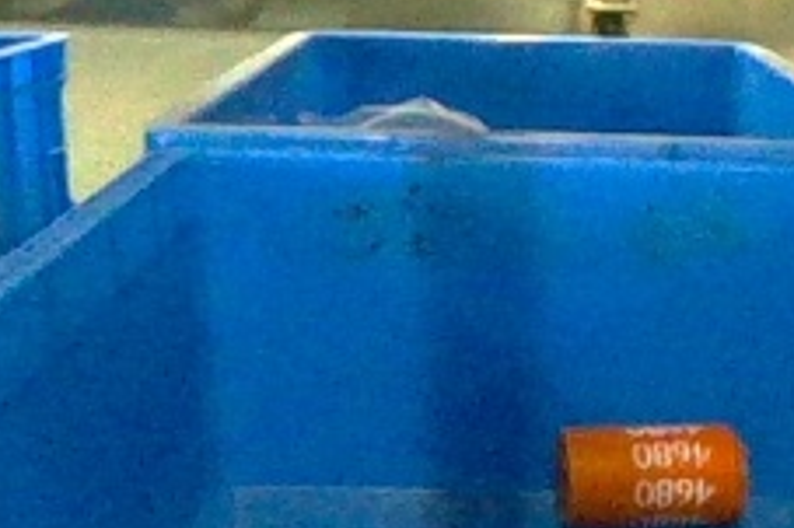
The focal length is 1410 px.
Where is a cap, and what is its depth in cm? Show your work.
Pixel: (652, 470)
Opposite edges: (560, 482), (749, 473)
Apparent size = sqrt((749 - 560)^2 + (482 - 473)^2) = 189 px
Real size: about 8.2 cm
Depth = focal length * real size / apparent size = 1410 * 8.2 / 189 = 61.2 cm
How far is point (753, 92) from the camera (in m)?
0.983
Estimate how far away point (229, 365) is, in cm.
61.9
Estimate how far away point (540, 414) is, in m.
0.636
